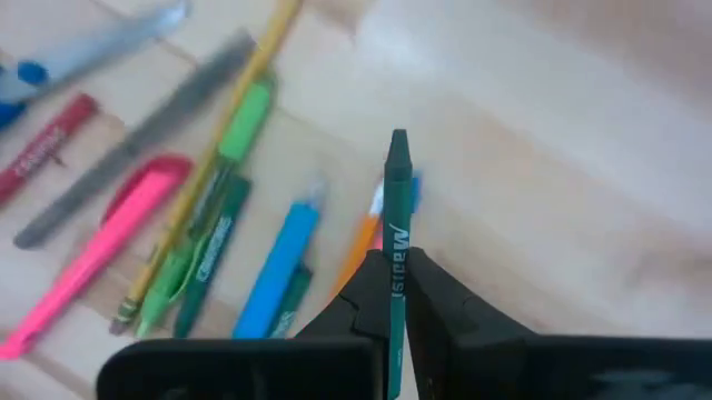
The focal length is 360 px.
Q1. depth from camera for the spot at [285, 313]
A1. Around 6.5 inches.

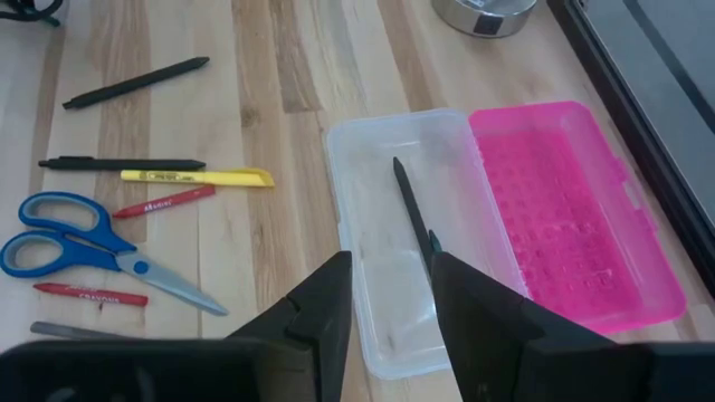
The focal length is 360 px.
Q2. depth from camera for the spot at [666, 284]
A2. Around 11.9 inches.

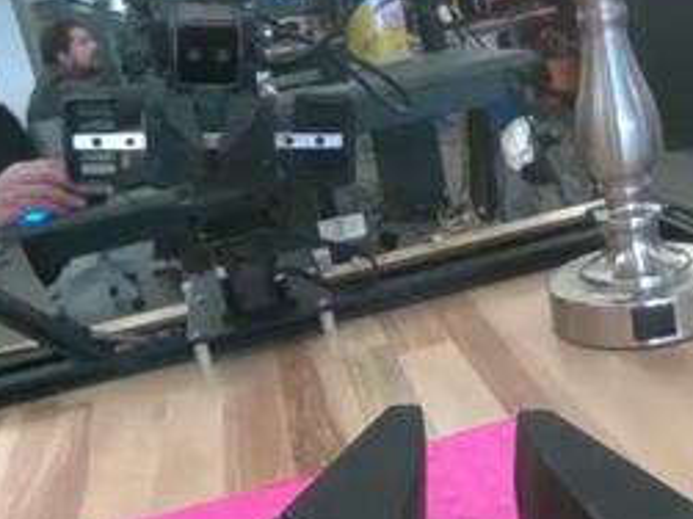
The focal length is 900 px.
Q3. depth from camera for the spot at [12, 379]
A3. Around 30.5 inches.

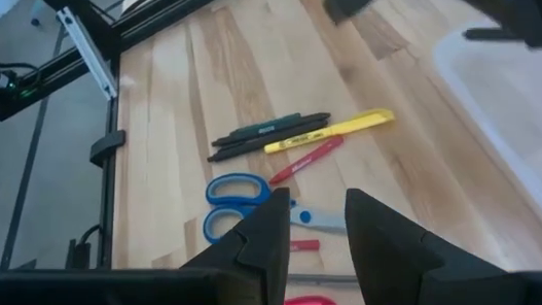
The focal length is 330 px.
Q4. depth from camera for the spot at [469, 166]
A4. Around 10.9 inches.

